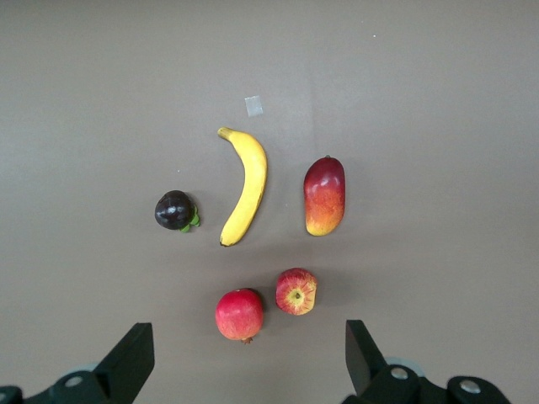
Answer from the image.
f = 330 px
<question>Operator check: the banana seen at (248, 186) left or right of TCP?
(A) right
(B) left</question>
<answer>B</answer>
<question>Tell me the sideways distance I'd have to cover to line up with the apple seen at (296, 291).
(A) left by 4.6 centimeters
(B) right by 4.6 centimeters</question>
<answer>B</answer>
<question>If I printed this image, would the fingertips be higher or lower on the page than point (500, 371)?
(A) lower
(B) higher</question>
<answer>B</answer>
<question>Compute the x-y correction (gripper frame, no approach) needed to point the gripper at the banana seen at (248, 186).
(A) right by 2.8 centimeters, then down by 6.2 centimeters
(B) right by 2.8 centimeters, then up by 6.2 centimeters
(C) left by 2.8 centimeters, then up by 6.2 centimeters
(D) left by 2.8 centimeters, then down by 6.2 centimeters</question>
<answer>C</answer>
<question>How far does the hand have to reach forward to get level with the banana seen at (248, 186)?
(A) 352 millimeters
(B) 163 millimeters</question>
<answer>A</answer>
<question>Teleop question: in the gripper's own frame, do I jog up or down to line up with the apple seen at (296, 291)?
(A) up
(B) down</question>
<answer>B</answer>
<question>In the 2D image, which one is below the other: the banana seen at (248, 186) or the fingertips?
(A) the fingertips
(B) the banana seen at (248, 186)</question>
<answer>A</answer>
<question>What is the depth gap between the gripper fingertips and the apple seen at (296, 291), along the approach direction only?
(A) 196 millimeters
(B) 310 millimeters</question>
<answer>B</answer>
